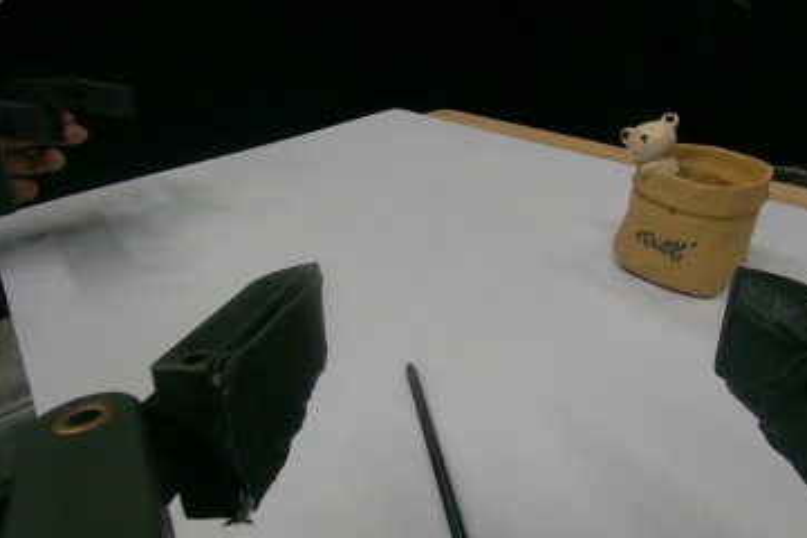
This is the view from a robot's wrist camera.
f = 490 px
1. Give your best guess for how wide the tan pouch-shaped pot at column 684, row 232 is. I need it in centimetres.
Around 7.3 cm
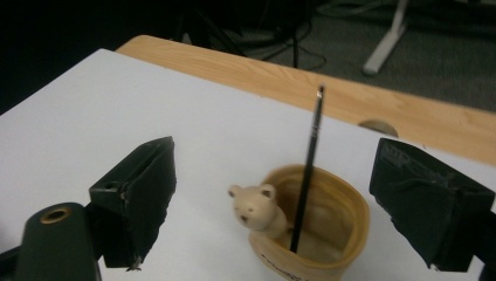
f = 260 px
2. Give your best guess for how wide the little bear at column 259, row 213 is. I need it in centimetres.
Around 2.4 cm
